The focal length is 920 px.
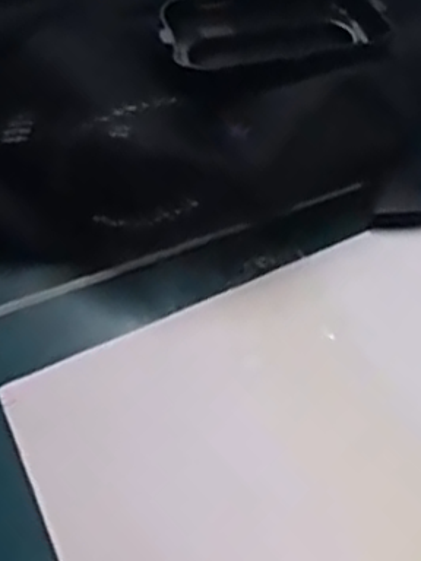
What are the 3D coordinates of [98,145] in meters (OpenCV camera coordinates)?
(-0.049, -0.059, 0.408)

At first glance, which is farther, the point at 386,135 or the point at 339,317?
the point at 386,135

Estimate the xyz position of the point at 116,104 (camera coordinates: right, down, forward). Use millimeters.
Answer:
(-42, -77, 405)

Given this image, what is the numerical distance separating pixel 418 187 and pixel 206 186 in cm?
10.2

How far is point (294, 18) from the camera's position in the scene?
1.533 ft

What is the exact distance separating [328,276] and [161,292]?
2.81 inches

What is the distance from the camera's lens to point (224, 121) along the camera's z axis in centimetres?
41.2

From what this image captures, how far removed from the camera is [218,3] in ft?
1.51

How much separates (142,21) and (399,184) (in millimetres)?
144

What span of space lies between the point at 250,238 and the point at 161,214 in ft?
0.14

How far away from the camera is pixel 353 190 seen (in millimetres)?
431

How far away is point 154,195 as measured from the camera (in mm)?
408

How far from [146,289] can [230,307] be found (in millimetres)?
38

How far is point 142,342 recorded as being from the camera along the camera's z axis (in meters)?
0.39

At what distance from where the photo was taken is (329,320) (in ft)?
1.26

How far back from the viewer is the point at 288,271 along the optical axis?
0.40 meters

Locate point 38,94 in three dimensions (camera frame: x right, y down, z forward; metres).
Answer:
(-0.078, -0.085, 0.423)

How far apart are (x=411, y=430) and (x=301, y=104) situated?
15.2 cm

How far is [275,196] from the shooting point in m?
0.42
